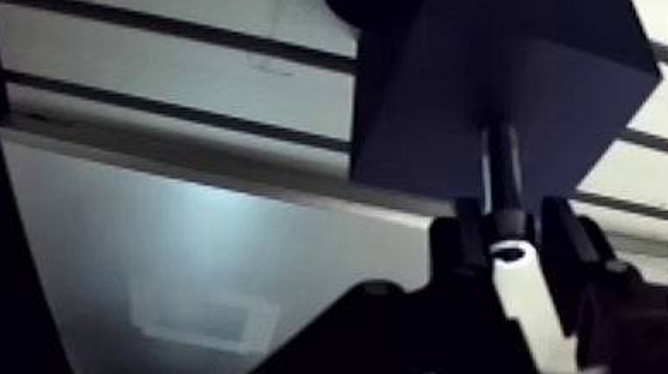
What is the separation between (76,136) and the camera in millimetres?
308

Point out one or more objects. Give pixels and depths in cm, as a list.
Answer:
- dark blue block (495,55): 16.9 cm
- slotted aluminium table (153,21): 26.2 cm

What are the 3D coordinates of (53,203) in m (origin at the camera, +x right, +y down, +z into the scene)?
(-0.156, 0.010, 0.342)

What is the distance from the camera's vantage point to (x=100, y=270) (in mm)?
396

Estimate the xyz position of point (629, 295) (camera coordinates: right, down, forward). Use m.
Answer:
(0.058, 0.022, 0.120)

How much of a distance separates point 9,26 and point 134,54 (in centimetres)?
6.1

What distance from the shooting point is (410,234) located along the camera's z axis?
34.3 cm

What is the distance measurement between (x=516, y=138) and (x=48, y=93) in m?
0.22

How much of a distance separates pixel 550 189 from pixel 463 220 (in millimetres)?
64

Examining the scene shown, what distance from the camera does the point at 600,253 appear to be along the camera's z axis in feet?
0.47

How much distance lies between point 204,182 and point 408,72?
0.545ft

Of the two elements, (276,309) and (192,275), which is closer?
(192,275)

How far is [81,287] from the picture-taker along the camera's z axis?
1.376 feet

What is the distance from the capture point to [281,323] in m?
0.44

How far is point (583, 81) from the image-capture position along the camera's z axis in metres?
0.17

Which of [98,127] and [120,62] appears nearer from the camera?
[120,62]

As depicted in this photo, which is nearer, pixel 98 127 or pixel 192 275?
pixel 98 127

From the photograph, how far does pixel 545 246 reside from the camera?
16.6 centimetres
